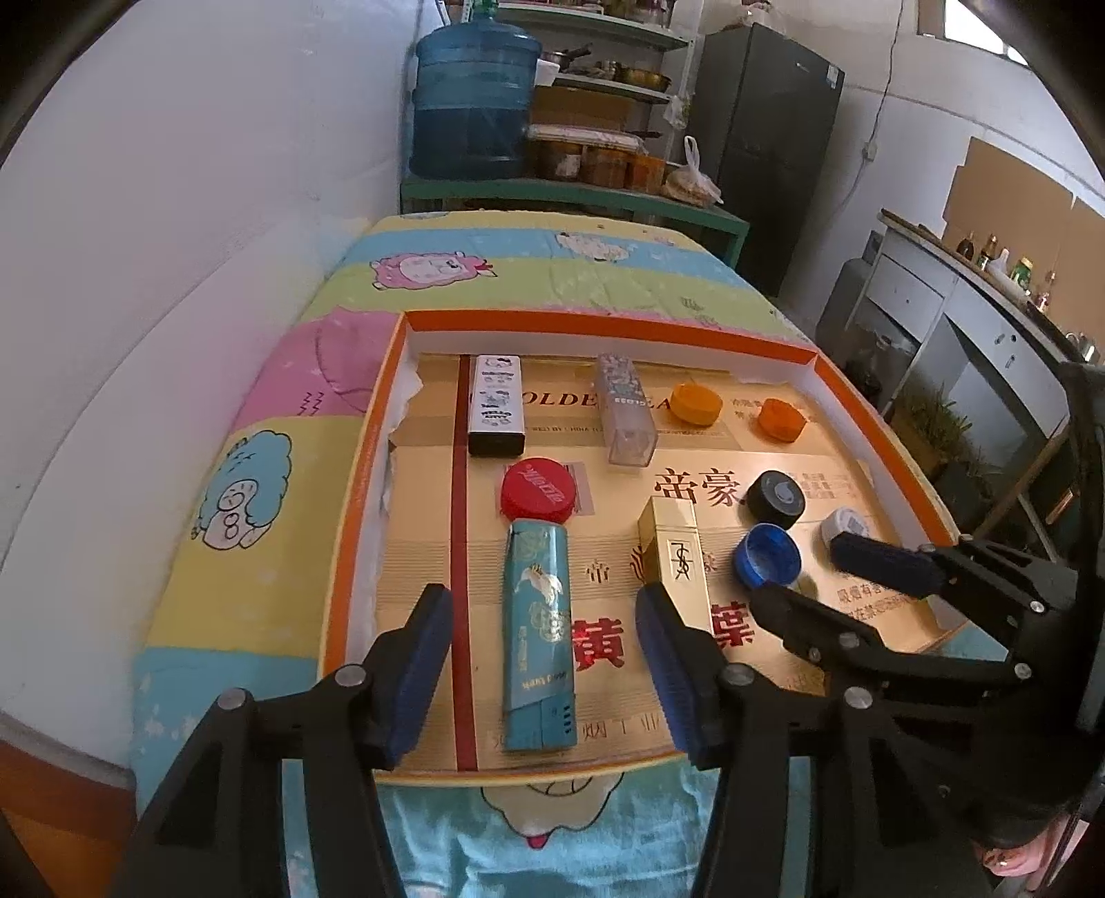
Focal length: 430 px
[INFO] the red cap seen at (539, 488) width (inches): 1.1
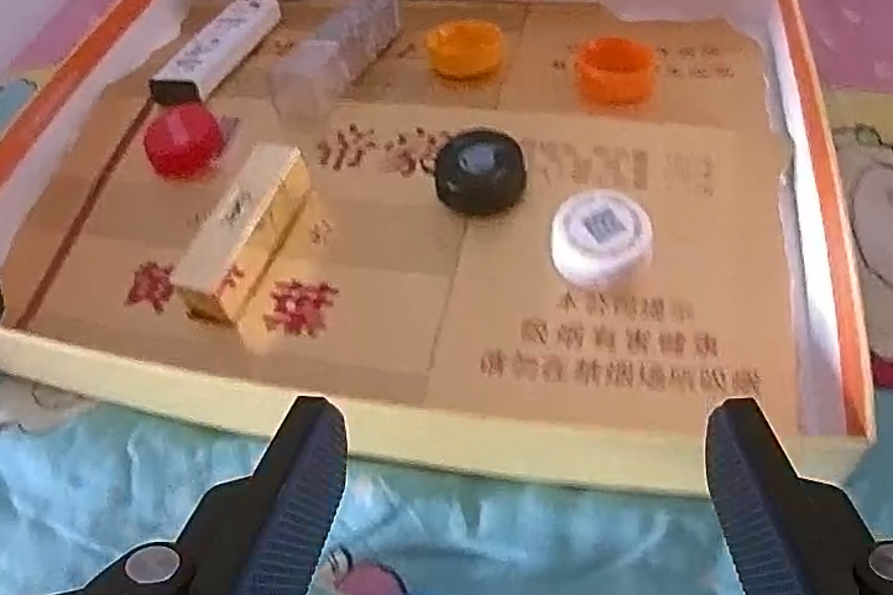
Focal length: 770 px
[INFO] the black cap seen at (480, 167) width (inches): 1.1
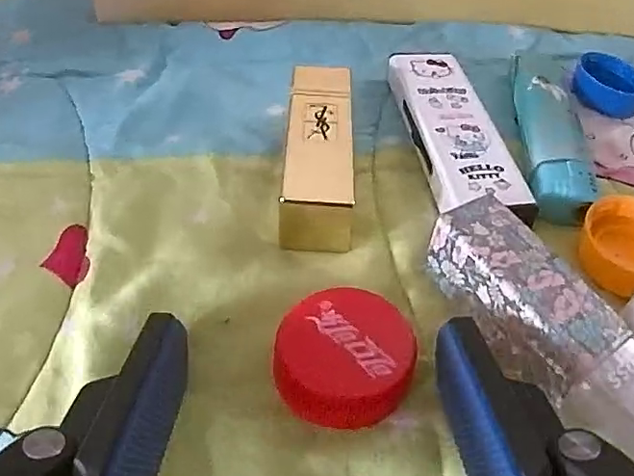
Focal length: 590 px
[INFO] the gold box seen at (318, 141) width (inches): 0.7
